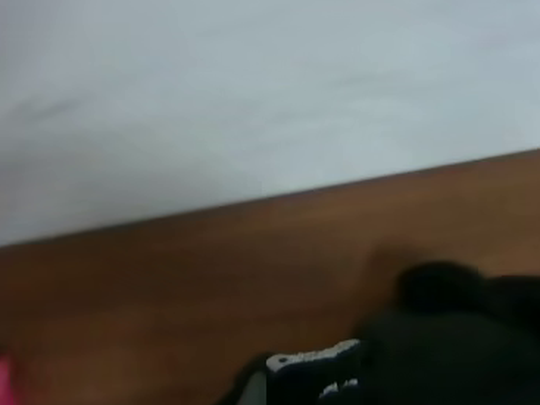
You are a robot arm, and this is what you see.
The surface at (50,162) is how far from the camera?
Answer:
It's 33.9 cm away.
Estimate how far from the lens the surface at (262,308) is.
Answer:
39.9 cm or so.
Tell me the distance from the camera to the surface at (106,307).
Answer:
It's about 41.6 cm away.
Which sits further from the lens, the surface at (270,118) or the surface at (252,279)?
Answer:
My answer is the surface at (252,279).
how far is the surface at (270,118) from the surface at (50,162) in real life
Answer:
Roughly 15.5 cm in a straight line.
